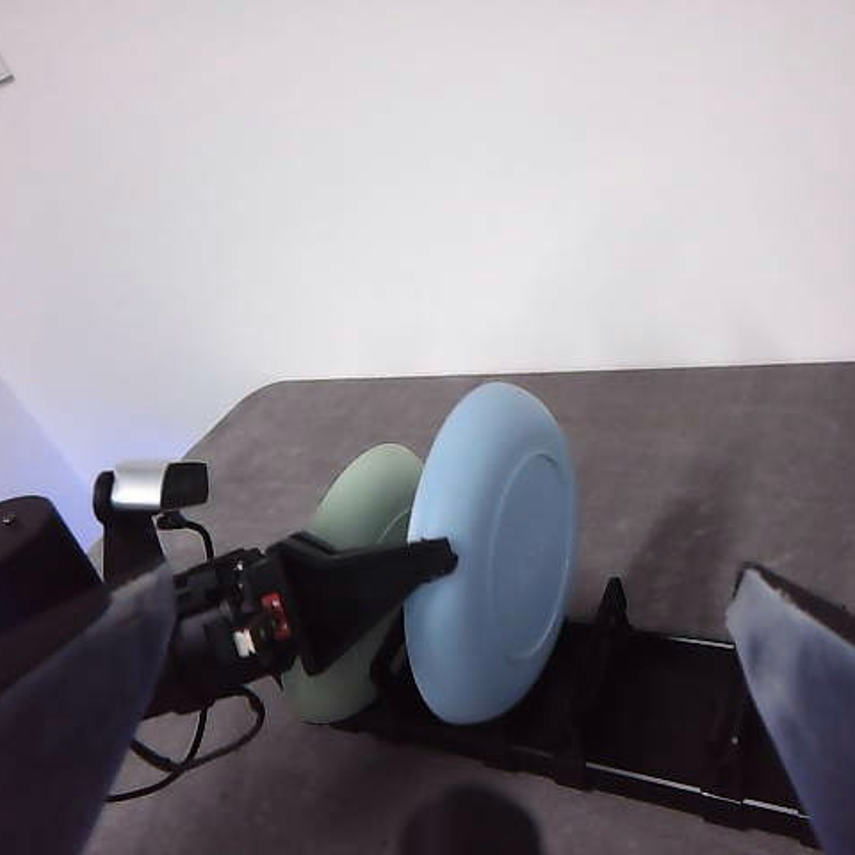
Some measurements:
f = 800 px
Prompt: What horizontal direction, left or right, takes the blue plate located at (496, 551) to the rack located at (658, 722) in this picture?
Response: right

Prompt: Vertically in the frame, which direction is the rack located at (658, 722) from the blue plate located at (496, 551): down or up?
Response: down

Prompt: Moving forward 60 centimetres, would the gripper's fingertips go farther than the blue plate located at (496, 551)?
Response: yes

